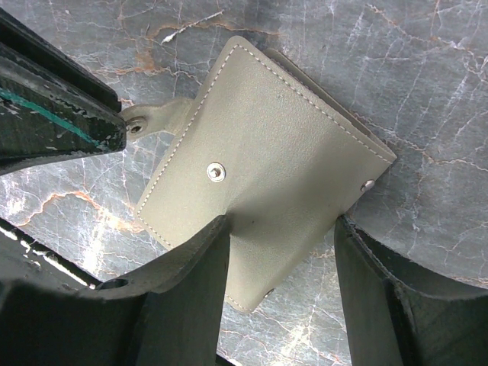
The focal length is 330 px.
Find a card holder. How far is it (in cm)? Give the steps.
Position in the image: (272, 162)
Edge pixels: (177, 110), (321, 236)
Apparent span = √((321 − 177)² + (236 − 110)²) = 191 px
True span ≈ 8.5 cm
Distance from the camera = focal length × true span / apparent span = 330 × 8.5 / 191 = 14.7 cm
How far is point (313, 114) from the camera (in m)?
0.127
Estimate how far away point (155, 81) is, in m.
0.160
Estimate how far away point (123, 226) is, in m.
0.188
